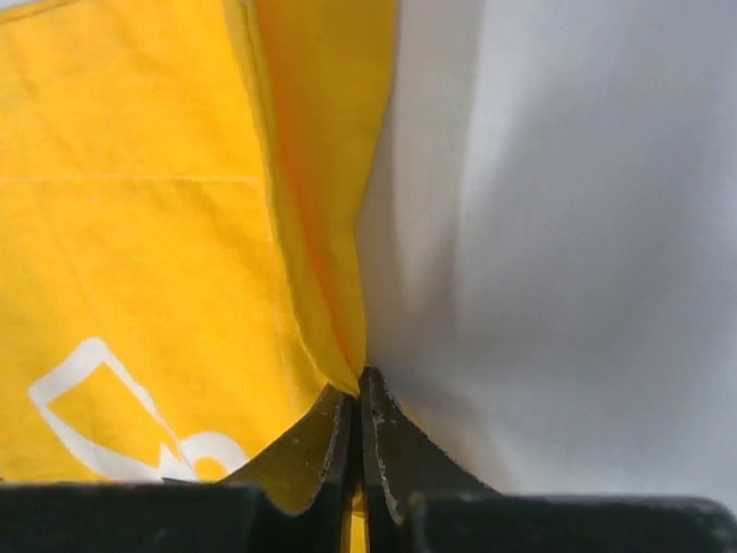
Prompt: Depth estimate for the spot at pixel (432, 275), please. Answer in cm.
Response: Approx. 12.4 centimeters.

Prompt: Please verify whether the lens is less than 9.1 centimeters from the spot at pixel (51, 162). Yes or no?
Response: No.

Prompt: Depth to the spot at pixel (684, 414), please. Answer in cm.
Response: Approx. 11.0 centimeters.

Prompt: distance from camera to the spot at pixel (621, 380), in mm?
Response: Approx. 113 millimeters.

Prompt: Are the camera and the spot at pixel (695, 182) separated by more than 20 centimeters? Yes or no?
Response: No.

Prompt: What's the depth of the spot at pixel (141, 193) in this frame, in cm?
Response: Approx. 15.3 centimeters.

